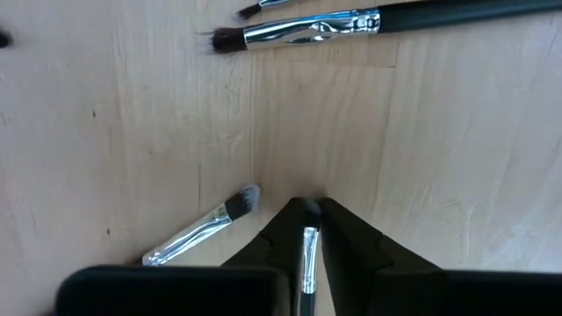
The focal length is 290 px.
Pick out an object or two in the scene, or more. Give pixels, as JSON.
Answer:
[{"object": "thin paintbrush", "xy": [308, 254]}]

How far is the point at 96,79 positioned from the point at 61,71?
11mm

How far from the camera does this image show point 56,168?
94mm

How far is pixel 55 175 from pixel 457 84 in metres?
0.133

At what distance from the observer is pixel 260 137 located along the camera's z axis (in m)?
0.090

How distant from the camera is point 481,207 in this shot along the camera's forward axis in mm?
99

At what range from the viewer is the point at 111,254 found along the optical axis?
10.5 cm

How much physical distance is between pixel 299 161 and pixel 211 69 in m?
0.039

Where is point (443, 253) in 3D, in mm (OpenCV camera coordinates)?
(59, 34, 104)

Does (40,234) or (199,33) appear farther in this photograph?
(40,234)

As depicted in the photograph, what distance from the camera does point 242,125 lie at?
8.9 centimetres

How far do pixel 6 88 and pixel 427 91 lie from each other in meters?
0.129

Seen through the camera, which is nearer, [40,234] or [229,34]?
[229,34]

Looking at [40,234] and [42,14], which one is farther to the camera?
[40,234]

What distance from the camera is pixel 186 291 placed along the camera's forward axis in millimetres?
36

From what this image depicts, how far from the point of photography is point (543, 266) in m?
0.106

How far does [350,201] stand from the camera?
0.098 meters

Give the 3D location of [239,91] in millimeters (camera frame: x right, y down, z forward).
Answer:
(-13, -21, 86)
